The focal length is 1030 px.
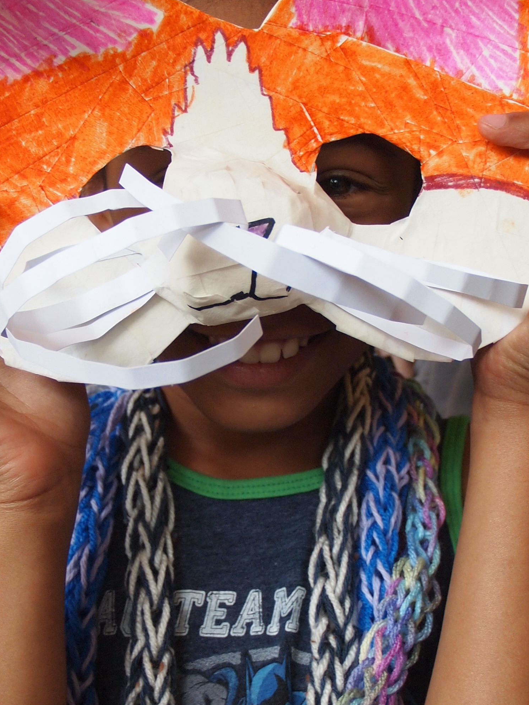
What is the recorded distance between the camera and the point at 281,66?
2.15 ft

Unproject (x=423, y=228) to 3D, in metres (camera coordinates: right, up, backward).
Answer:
(0.10, 0.07, -0.64)

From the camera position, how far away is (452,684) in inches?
24.8

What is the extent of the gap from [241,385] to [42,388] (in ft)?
0.44

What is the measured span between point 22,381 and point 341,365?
8.7 inches

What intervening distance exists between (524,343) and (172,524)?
0.92 feet

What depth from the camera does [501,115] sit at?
637 millimetres

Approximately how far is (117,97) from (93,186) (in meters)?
0.09

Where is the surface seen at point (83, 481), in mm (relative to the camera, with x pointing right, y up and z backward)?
(-136, -97, -759)

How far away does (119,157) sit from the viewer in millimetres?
692

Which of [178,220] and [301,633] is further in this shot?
[301,633]

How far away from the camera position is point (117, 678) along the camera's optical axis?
0.71 meters

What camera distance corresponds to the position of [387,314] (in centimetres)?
61

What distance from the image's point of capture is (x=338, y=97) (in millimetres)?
660

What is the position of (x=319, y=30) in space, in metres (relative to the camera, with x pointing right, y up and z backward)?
(0.03, 0.20, -0.66)

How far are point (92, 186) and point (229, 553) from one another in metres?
0.28

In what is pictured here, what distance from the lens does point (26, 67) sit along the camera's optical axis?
2.16ft

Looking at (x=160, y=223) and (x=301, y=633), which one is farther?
(x=301, y=633)

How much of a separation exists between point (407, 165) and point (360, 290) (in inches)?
6.2

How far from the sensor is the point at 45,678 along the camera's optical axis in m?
0.64
